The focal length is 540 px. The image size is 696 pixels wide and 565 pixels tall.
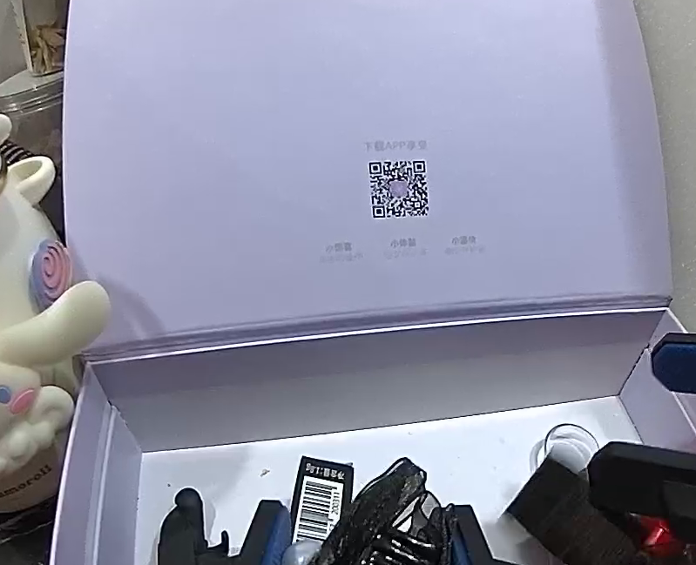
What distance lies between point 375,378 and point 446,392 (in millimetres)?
31

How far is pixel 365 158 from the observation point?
6.82 inches

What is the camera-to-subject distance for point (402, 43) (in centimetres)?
17.4

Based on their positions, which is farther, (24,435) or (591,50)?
(591,50)

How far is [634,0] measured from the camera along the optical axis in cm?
18.8

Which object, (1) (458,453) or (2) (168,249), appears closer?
(2) (168,249)

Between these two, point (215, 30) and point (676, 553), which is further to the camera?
point (215, 30)

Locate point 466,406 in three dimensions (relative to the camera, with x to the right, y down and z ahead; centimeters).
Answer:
(4.8, 4.9, 20.7)

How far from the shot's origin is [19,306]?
0.14 m

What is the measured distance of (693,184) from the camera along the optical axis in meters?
0.19

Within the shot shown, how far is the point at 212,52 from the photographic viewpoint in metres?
0.17

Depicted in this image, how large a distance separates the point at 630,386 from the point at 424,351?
0.10 m

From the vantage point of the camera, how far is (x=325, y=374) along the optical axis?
0.605 feet

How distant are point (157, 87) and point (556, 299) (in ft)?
0.52

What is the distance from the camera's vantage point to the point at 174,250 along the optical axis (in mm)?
167

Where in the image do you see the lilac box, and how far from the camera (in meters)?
[102, 487], 0.152 meters

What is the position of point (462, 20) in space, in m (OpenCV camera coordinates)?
(0.040, -0.098, 0.177)

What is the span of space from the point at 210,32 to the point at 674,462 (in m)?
0.19
